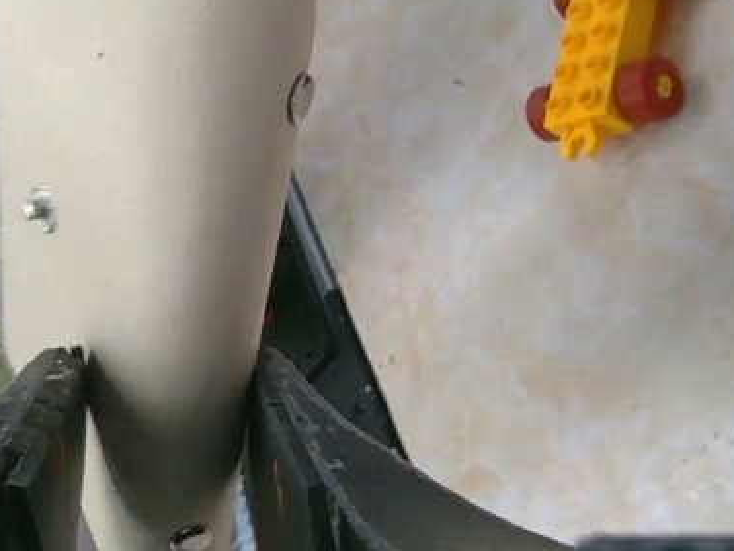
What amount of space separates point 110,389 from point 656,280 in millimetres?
284

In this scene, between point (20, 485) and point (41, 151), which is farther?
point (41, 151)

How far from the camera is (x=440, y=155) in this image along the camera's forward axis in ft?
1.641

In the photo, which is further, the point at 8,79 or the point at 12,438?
the point at 8,79

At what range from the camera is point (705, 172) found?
368 mm

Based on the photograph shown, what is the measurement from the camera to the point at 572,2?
0.411m

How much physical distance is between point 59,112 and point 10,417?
0.148 ft

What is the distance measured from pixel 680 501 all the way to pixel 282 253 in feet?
1.035

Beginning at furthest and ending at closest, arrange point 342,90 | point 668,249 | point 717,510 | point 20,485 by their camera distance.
point 342,90, point 668,249, point 717,510, point 20,485

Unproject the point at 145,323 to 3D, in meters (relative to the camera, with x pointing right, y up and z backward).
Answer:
(-0.032, -0.007, -0.120)

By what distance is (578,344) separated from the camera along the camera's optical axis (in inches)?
15.13

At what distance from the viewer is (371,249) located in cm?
51.9

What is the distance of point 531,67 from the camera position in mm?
467

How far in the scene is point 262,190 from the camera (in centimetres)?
11.5

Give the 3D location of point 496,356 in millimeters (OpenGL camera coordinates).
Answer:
(58, -37, -417)

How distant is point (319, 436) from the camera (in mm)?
101

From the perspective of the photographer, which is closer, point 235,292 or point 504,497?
point 235,292

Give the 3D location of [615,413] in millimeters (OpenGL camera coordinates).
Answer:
(94, -54, -360)

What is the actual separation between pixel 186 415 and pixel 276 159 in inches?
1.65

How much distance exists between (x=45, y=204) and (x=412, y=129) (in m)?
0.416

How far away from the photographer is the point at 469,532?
7.5cm

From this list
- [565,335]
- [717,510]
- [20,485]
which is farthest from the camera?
[565,335]

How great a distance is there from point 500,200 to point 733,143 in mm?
115
